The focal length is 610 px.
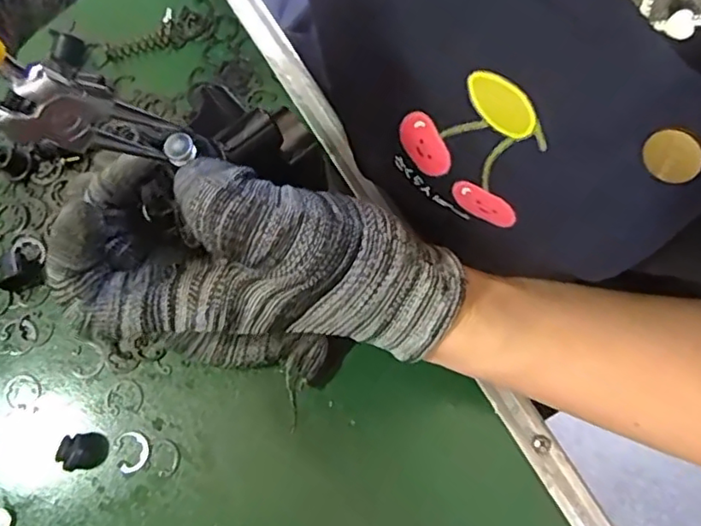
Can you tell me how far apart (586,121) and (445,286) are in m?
0.074

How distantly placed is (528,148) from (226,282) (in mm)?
106

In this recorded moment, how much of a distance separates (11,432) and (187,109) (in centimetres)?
19.8

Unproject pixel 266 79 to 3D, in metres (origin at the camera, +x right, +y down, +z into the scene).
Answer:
(-0.050, -0.108, 0.355)

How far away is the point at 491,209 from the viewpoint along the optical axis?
226 mm

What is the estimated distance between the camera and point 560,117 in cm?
18.3

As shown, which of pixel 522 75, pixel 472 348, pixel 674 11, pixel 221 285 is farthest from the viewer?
pixel 472 348

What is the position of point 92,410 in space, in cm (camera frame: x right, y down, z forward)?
(-13.1, 7.5, 30.2)

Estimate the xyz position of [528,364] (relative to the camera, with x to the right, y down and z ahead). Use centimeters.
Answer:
(6.7, 3.9, 23.9)

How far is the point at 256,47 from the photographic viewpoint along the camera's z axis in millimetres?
356

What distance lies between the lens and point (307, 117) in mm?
350

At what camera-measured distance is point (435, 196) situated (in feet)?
0.805

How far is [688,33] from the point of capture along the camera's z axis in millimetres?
157

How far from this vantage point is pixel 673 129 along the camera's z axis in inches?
6.52

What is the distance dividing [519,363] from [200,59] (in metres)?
0.251

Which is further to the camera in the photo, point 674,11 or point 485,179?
point 485,179

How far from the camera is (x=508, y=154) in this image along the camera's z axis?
0.200 m

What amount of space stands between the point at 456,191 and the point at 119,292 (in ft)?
0.420

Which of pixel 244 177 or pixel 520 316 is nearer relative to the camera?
pixel 244 177

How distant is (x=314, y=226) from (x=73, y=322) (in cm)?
9.6

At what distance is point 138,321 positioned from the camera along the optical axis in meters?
0.209

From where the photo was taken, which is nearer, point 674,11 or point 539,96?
point 674,11

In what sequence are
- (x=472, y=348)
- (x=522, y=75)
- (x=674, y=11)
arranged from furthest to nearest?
(x=472, y=348), (x=522, y=75), (x=674, y=11)
